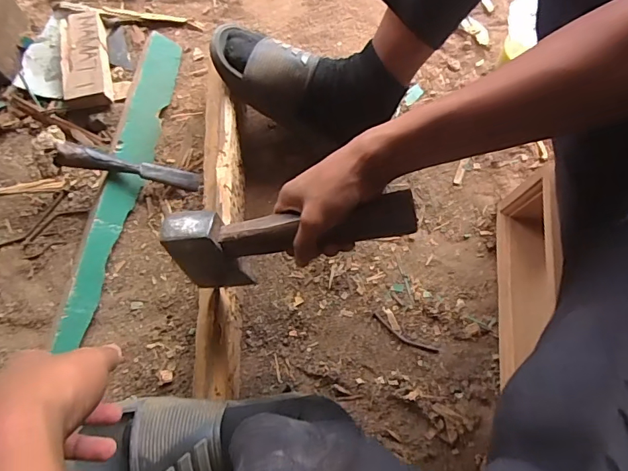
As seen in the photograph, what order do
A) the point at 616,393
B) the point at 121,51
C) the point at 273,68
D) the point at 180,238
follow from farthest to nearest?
the point at 121,51 → the point at 273,68 → the point at 180,238 → the point at 616,393

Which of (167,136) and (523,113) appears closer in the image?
(523,113)

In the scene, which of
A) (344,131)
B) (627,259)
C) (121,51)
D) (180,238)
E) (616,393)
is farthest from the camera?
(121,51)

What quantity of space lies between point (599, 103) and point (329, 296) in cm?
37.8

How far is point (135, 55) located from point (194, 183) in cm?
23.8

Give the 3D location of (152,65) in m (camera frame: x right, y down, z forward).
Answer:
(-0.235, -0.247, 0.645)

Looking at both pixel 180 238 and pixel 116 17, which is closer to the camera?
pixel 180 238

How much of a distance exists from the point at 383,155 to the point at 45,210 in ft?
1.649

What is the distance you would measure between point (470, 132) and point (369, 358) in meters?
0.344

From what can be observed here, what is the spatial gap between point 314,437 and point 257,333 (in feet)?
0.805

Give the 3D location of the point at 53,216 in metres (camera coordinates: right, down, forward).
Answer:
(-0.358, -0.026, 0.609)

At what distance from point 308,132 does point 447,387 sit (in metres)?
0.378

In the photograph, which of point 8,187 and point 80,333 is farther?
point 8,187

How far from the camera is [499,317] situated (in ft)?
1.908

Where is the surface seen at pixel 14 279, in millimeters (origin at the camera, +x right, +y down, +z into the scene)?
(-395, 58, 585)

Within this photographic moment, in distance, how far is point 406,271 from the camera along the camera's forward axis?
1.996 ft

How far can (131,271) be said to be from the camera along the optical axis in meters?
0.590

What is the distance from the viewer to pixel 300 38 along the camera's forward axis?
694mm

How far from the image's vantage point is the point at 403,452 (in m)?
0.545

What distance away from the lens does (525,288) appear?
55.5 centimetres

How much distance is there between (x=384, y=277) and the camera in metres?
0.604

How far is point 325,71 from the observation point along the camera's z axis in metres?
0.555

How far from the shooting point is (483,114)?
0.322 metres
